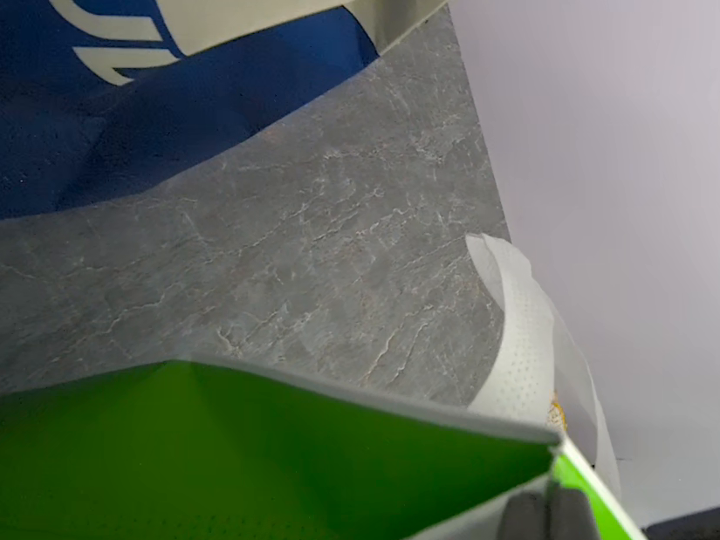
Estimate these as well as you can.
the surface at x=10, y=18-to-surface at x=604, y=85 depth gap: 43.3 cm
depth reading for the surface at x=36, y=90: 21.3 cm
depth order the surface at x=30, y=29 vs the surface at x=439, y=175 - farther: the surface at x=439, y=175
which nearer the surface at x=251, y=341 vs the surface at x=55, y=297: the surface at x=55, y=297
